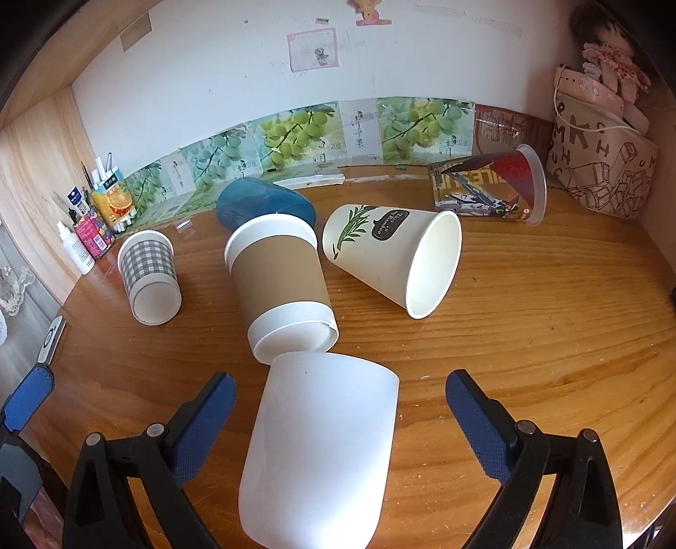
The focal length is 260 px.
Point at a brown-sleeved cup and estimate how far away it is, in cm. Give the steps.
Pixel: (271, 254)
Opposite edges: (238, 296), (323, 276)
Size in pixels = √((323 − 238)² + (296 − 276)²) = 87 px
True size ≈ 5.3 cm
Distance from the camera = focal length × true size ÷ size in pixels = 260 × 5.3 ÷ 87 = 15.8 cm
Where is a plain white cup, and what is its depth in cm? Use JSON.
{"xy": [317, 458], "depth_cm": 8.0}
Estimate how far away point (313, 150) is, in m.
0.383
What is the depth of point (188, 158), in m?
0.383
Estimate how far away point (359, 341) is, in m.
0.175
